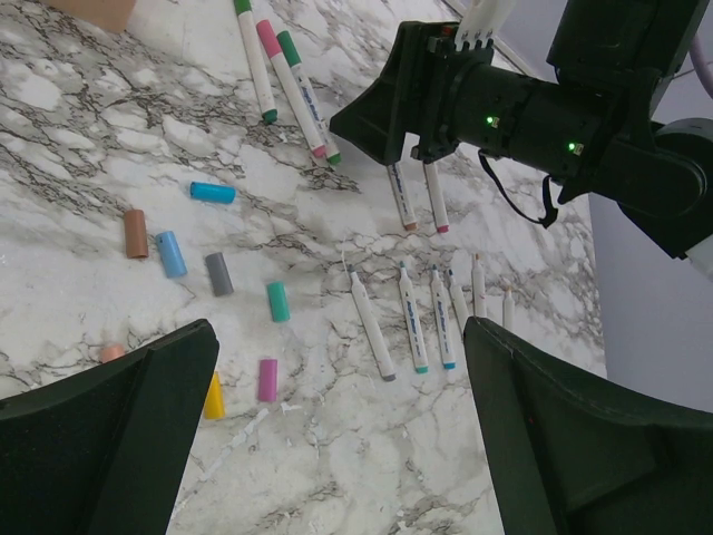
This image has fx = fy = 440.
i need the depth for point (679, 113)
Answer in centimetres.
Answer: 76
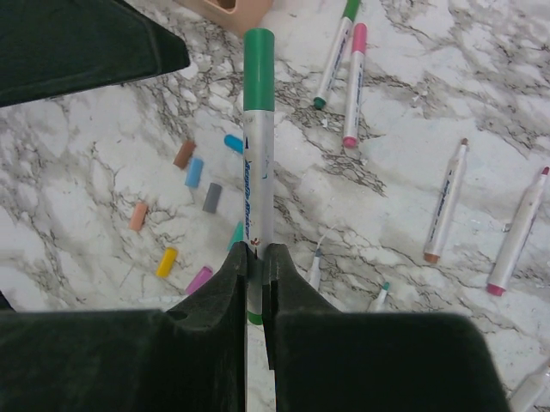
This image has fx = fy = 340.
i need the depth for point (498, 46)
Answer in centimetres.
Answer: 30
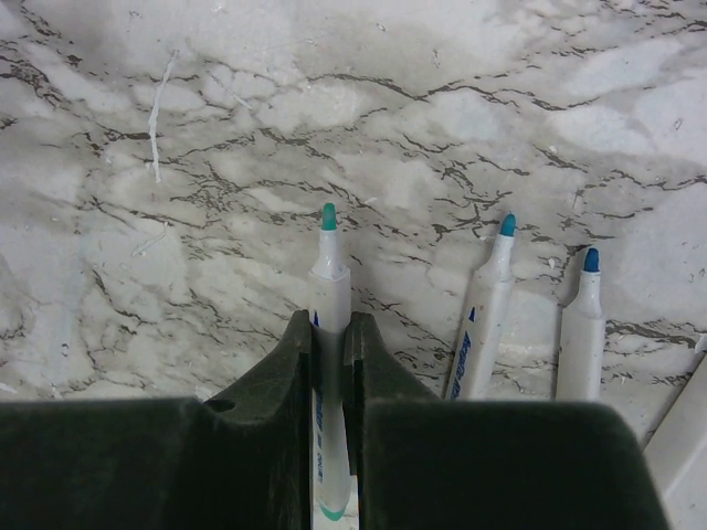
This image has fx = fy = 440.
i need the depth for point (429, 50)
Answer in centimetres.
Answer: 13
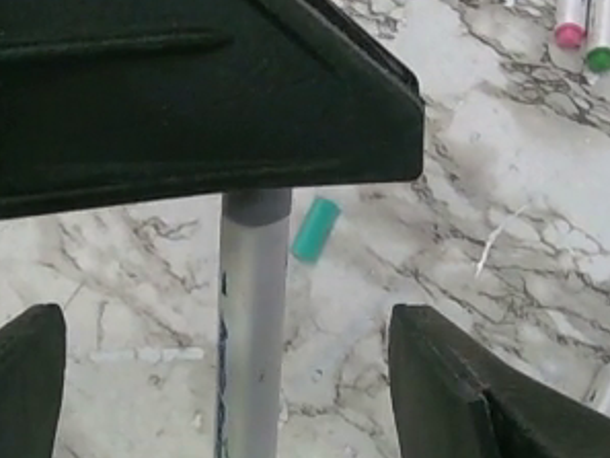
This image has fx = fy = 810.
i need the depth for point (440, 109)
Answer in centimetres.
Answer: 38
